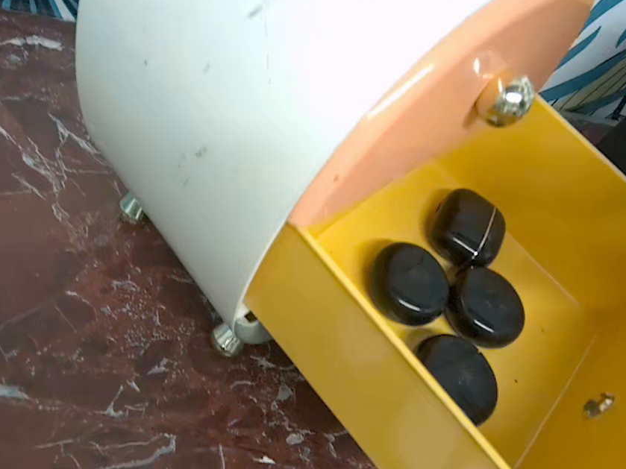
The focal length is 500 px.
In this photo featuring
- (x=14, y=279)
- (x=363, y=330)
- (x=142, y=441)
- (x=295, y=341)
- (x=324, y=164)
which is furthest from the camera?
(x=14, y=279)

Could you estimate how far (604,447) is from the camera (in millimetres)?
253

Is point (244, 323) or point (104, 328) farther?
point (104, 328)

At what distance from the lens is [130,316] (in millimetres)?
342

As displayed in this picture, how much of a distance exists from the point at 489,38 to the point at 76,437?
0.287 meters

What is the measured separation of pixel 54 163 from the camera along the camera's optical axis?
15.32 inches

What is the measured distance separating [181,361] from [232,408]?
47 millimetres

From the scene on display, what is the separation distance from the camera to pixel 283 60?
0.203 metres

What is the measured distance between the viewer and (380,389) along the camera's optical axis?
22.5 cm

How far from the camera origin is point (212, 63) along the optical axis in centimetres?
21.8

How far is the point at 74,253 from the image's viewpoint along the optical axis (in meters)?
0.351

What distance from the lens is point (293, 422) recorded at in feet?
1.149

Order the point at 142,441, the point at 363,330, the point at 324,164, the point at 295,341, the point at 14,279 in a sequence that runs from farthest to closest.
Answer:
the point at 14,279 → the point at 142,441 → the point at 295,341 → the point at 363,330 → the point at 324,164

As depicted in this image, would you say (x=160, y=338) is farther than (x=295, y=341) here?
Yes

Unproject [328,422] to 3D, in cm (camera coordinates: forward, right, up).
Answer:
(36.2, 1.0, -12.9)

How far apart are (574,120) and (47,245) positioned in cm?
68.0

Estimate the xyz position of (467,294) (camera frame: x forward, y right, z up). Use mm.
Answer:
(316, 87, -35)

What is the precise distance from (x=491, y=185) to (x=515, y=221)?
0.029 metres

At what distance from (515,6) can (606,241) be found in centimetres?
20.2

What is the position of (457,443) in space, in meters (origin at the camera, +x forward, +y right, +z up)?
(0.208, 0.056, -0.079)

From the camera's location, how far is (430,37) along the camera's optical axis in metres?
0.193

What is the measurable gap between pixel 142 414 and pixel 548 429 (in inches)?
9.52

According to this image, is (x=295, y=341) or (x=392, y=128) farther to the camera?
(x=295, y=341)
